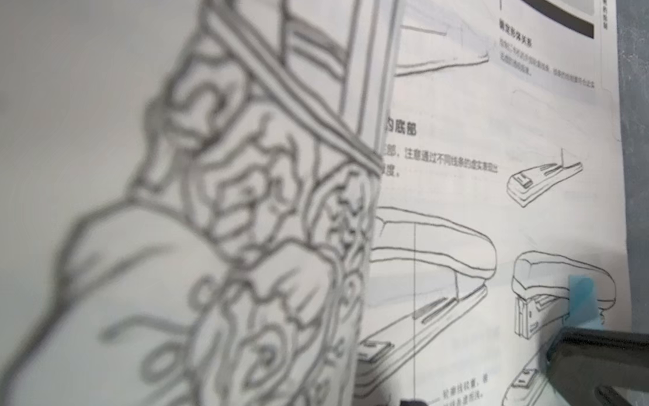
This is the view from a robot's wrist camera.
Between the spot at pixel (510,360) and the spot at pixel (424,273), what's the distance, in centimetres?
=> 5.5
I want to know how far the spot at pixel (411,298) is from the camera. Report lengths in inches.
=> 4.1
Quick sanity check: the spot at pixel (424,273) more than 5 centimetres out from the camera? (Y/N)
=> Y
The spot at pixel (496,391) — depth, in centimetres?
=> 12.5
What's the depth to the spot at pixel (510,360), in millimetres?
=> 130
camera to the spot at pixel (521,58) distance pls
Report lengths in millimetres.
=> 141
